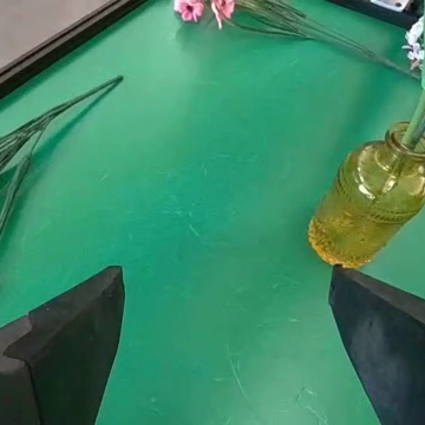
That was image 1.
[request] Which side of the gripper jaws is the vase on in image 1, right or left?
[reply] right
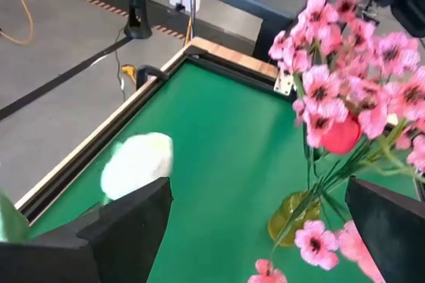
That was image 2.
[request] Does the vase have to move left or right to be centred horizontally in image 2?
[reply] left
